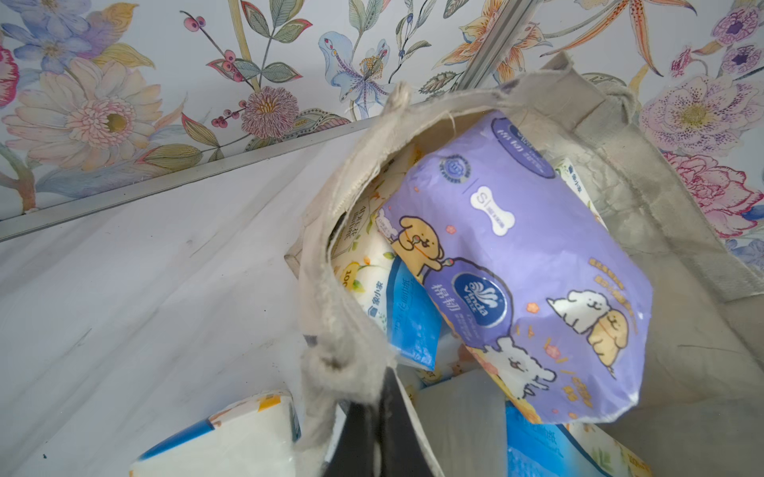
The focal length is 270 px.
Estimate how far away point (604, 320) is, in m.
0.11
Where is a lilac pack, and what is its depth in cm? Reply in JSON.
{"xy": [542, 295], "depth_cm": 11.5}
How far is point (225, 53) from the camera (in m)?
0.30
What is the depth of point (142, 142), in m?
0.32
